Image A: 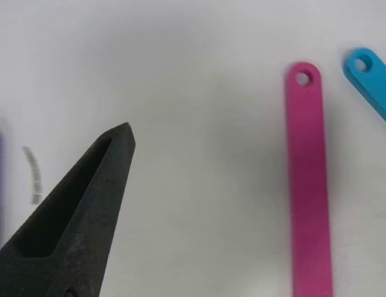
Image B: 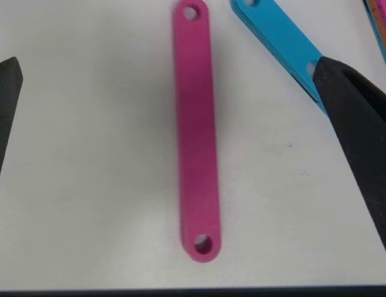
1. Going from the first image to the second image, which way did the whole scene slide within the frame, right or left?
Left
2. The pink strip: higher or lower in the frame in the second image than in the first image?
Higher
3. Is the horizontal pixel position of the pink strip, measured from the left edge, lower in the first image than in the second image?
No
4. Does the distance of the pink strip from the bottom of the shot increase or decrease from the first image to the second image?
Increase
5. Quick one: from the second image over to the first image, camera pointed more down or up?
Up
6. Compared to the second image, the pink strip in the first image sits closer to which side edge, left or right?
Right
